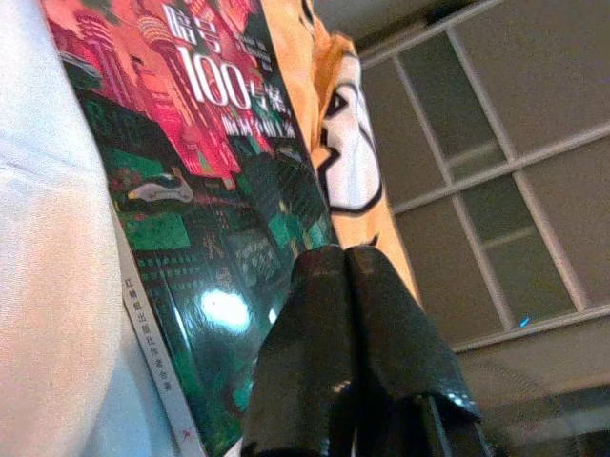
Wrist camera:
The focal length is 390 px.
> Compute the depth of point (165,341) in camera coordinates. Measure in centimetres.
11.6cm
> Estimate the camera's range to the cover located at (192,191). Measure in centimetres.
14.2cm
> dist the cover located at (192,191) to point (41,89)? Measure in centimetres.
5.4cm
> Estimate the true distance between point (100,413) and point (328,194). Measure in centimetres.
17.3cm
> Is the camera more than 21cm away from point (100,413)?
no
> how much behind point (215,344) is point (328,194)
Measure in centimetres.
11.1cm
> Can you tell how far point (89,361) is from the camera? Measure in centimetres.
9.7cm
